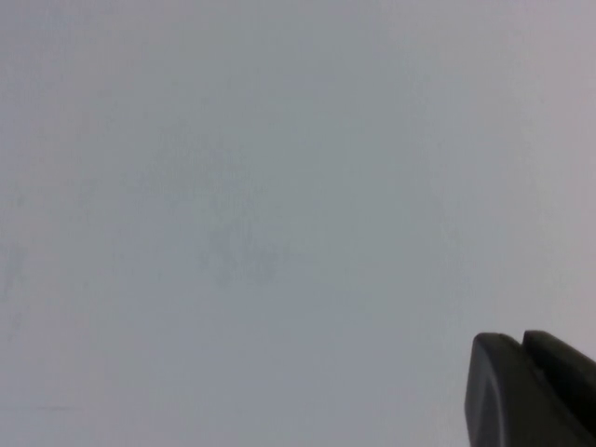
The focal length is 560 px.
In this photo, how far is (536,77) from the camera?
320 millimetres

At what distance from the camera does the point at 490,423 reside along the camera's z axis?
9.6cm

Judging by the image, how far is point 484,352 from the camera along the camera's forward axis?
0.10m

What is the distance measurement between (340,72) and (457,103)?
0.227ft

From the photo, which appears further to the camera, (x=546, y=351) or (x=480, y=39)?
(x=480, y=39)

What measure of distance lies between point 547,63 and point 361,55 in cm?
10.4

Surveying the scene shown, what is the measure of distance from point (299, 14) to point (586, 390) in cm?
28.5

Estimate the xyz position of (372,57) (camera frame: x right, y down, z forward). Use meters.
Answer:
(0.044, -0.100, 0.323)

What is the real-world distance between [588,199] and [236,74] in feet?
0.70

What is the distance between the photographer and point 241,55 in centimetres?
32.7

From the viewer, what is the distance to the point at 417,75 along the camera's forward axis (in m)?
0.32

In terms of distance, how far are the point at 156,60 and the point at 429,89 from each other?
0.16m

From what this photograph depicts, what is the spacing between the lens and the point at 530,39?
0.32m

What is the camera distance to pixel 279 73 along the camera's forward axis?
32.6cm

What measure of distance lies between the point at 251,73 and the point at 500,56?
14.1cm

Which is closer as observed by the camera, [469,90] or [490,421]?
[490,421]

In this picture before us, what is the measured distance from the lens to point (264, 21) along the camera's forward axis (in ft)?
1.07

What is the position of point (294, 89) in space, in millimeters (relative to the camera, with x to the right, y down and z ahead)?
(0, -82, 325)

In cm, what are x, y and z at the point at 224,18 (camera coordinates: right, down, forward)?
(-4.1, -12.4, 33.0)

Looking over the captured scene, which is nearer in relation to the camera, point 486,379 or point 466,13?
point 486,379

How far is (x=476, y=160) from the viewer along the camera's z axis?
1.053 ft
